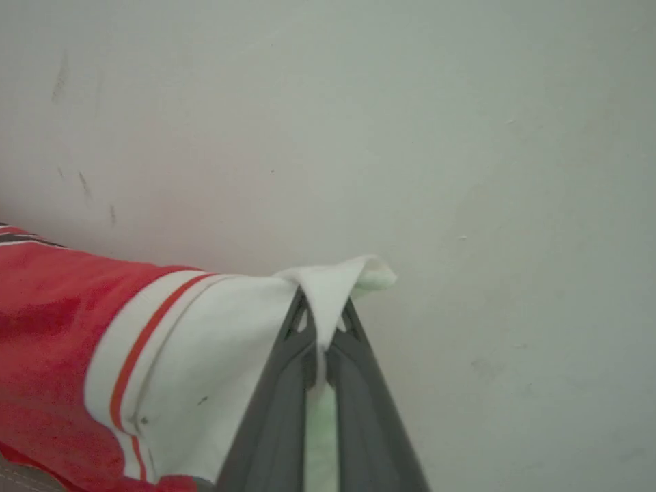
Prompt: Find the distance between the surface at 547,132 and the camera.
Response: The camera is 6.1 in from the surface at 547,132.

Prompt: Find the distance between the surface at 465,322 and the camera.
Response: The camera is 8.3 in from the surface at 465,322.

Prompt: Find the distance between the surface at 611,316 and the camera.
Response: The camera is 7.9 in from the surface at 611,316.

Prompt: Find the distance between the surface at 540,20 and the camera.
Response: The camera is 5.3 in from the surface at 540,20.

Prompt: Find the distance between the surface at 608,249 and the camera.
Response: The camera is 7.1 in from the surface at 608,249.

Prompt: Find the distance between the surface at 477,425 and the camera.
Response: The camera is 10.3 in from the surface at 477,425.

